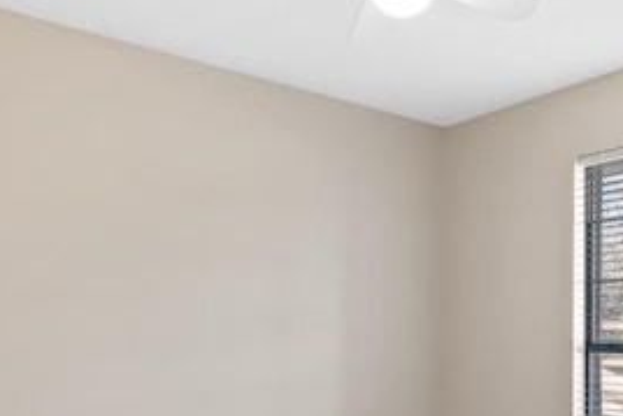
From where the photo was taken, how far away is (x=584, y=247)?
3.73 meters

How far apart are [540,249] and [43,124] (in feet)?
8.58

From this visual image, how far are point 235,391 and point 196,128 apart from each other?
135 cm

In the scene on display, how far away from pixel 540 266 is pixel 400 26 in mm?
1598

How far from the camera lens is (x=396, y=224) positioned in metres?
4.38

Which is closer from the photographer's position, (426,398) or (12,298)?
(12,298)

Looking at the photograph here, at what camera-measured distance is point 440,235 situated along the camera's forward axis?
4569mm

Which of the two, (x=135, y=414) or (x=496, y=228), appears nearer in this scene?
(x=135, y=414)

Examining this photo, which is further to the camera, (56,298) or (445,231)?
(445,231)

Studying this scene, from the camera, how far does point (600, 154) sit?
3.64m

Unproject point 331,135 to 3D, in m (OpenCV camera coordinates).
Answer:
(0.14, -0.40, 4.18)

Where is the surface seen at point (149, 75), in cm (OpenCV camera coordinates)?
(-75, -61, 359)

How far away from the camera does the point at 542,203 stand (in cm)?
393

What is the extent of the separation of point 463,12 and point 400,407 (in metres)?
2.37

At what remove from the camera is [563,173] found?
151 inches

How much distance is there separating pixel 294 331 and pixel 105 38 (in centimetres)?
170

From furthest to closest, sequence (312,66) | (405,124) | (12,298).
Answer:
1. (405,124)
2. (312,66)
3. (12,298)

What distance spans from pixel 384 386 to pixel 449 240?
1065 millimetres

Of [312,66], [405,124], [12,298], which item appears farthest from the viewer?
[405,124]

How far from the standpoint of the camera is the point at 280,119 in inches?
157

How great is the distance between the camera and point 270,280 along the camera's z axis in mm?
3805

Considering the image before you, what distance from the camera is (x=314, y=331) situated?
12.9 feet

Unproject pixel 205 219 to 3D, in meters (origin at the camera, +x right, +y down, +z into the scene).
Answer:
(-0.51, 0.08, 3.64)
